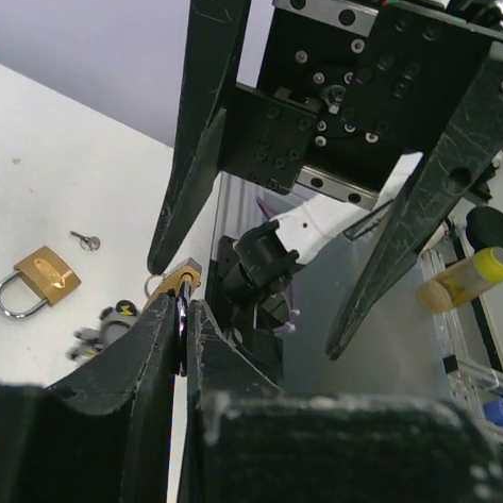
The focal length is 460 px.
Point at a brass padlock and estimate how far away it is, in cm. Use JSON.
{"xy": [43, 269], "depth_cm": 56.0}
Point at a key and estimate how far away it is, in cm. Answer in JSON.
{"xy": [89, 242], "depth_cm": 63.1}
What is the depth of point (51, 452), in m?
0.04
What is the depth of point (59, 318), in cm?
55.6
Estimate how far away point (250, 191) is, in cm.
86.2
